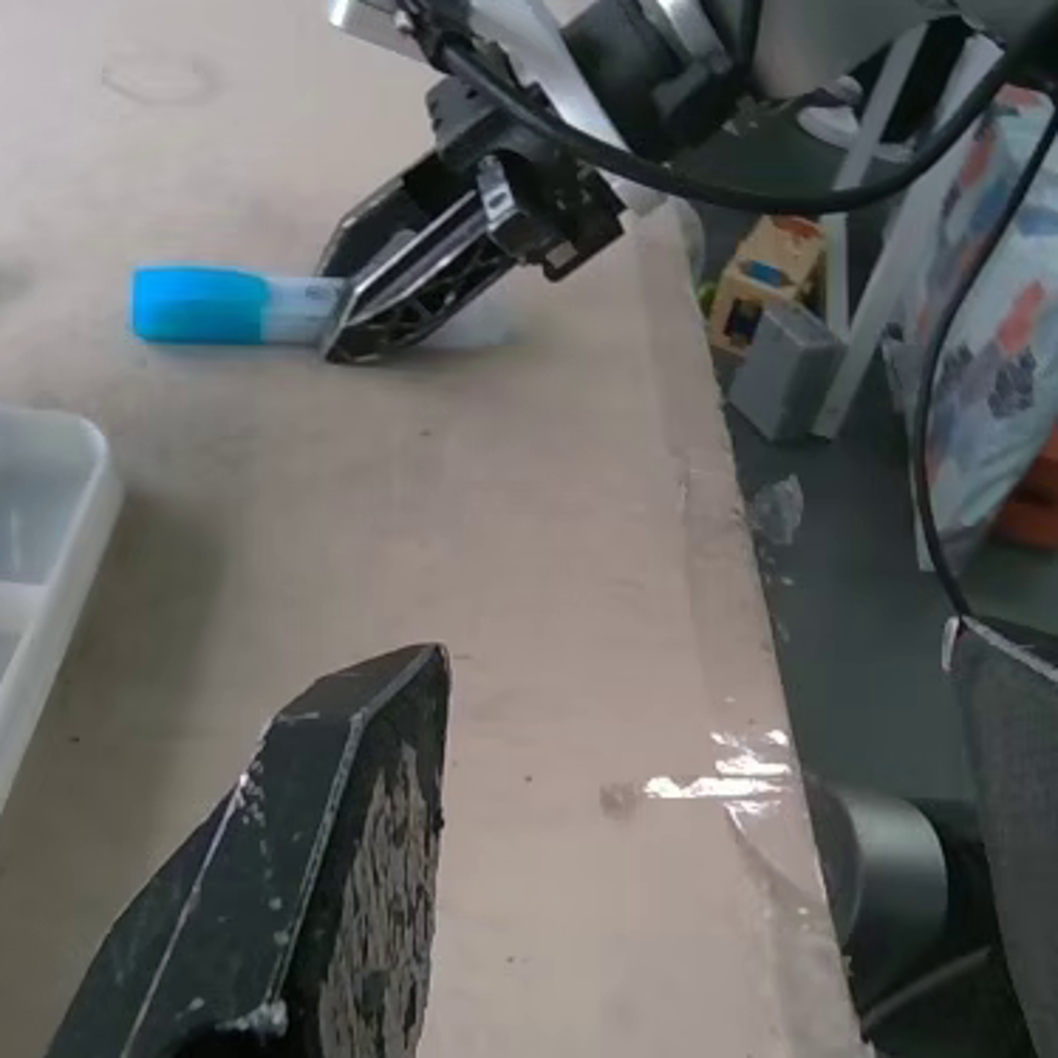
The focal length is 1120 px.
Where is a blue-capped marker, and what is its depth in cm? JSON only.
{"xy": [182, 304], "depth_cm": 32.2}
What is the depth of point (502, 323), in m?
0.37
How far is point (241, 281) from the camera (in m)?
0.33
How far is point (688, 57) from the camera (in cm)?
30.5
